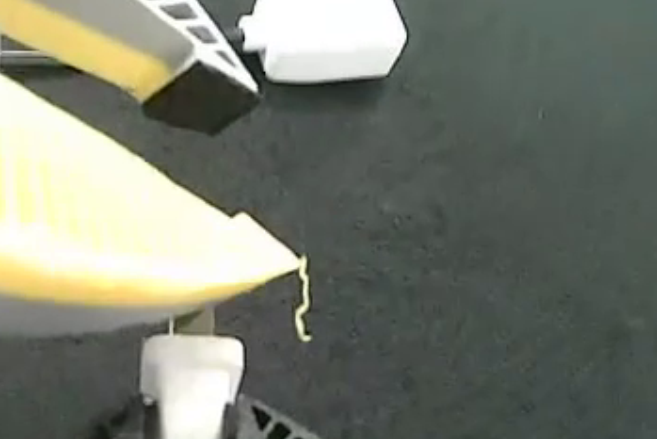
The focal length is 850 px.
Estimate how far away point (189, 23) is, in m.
0.132
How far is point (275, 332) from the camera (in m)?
0.253
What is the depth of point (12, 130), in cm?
9.2
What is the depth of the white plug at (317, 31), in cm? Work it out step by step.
Actual size ≈ 5.4 cm
Edge pixels: (244, 36), (404, 26)
Size in the image = sqrt((404 - 244)^2 + (36 - 26)^2) = 160 px
Distance = focal length * actual size / size in the image = 850 * 5.4 / 160 = 28.7 cm
